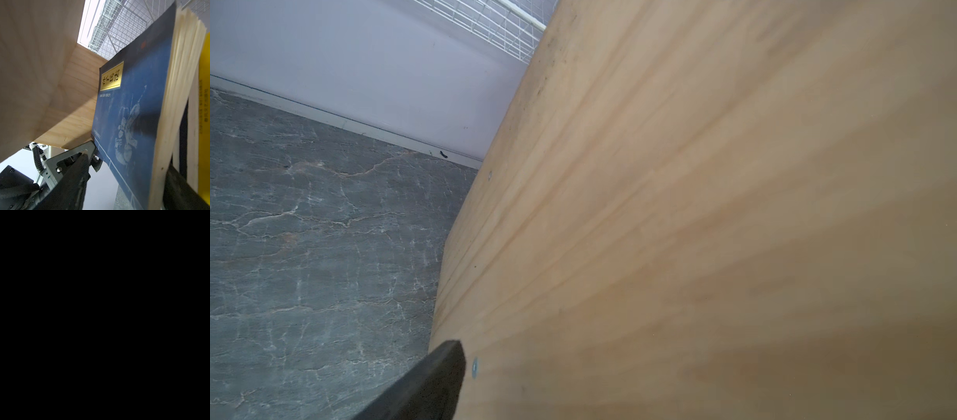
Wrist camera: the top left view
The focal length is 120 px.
Ignoring left-right and up-down, how far ahead of the fingers along the gripper's axis is the navy book at (x=133, y=109)?
=> 2.8 cm
Check whether the navy book at (x=133, y=109) lies right of the TCP.
=> yep
